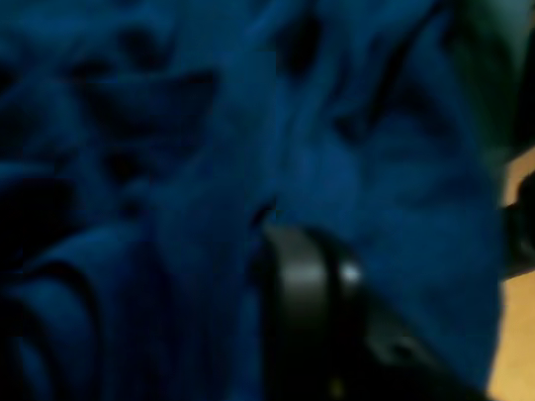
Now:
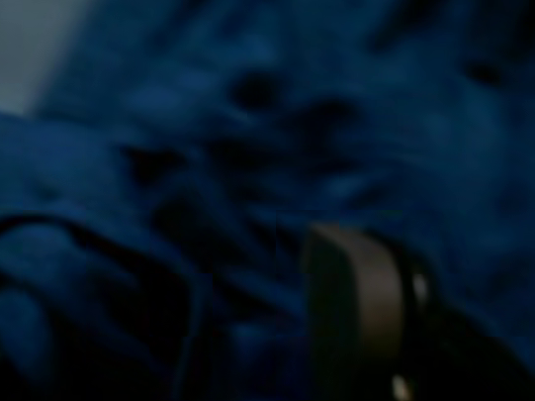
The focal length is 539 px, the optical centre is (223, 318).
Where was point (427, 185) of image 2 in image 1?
[307, 188]
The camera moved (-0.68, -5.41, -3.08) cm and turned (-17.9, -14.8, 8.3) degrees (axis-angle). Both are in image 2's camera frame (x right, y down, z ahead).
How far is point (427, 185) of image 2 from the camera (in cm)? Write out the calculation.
Match in image 1: (307, 188)
Lens distortion: small
Without the rotation = (307, 188) rotated by (17.9, 14.8, -8.3) degrees = (446, -58)
Shift in y = -58 − 185 = -243 px
Pixels from centre = -58 − 318 = -376 px
Depth = (focal length × move down − pixels from centre × move ahead) / shift = (539 × (-5.41) − (-376) × (-3.08)) / (-243) = (-2915.99 − 1158.08) / (-243) = -4074.07 / (-243) = 16.8 cm
